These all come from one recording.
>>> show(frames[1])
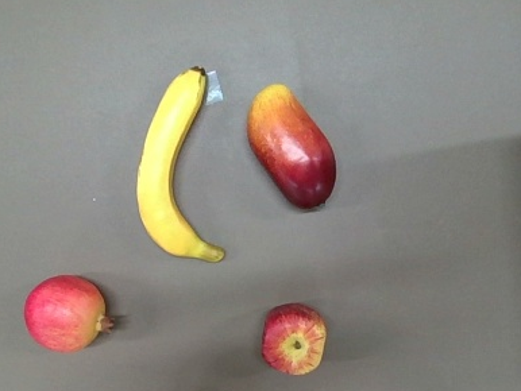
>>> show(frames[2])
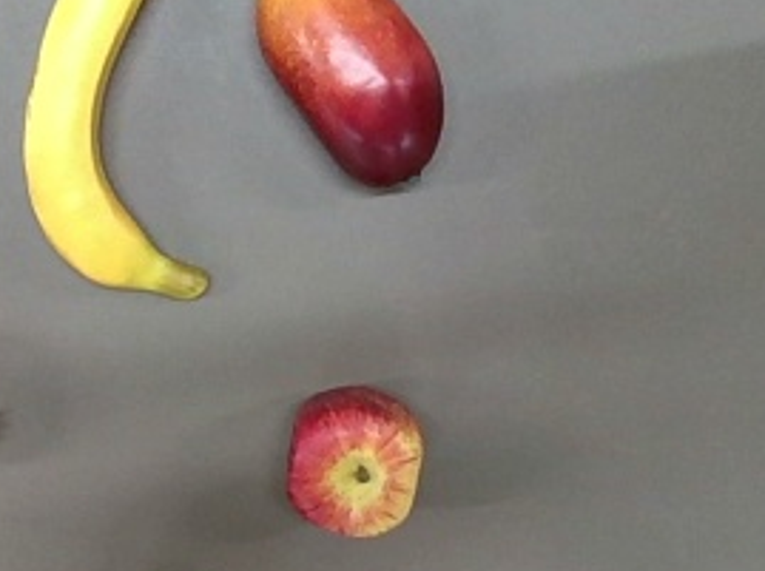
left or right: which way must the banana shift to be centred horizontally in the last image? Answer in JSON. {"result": "right"}
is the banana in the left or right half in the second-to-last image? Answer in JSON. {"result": "left"}
